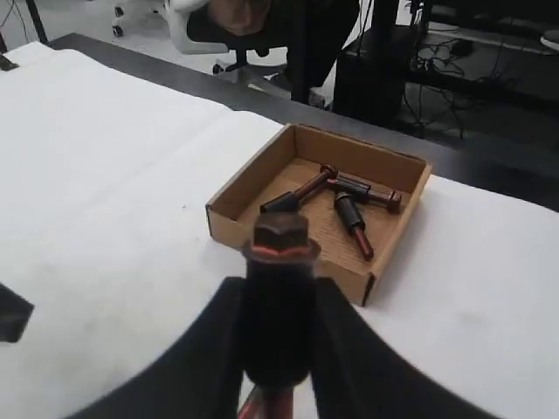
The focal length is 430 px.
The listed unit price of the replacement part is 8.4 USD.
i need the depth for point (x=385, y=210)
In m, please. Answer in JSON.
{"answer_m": 0.412}
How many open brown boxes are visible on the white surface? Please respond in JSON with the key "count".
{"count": 1}
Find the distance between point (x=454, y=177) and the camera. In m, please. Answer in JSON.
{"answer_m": 0.458}
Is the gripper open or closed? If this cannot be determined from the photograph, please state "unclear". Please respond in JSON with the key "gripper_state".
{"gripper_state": "unclear"}
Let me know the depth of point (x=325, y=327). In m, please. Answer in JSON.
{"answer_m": 0.093}
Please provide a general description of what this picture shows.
The picture shows a white work surface with an open brown box containing several dark objects with reddish-brown parts, while a similar blurred object and dark gripper parts appear in the foreground.
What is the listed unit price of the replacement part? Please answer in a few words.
8.4 USD
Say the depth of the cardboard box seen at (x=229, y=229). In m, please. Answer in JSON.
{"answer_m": 0.358}
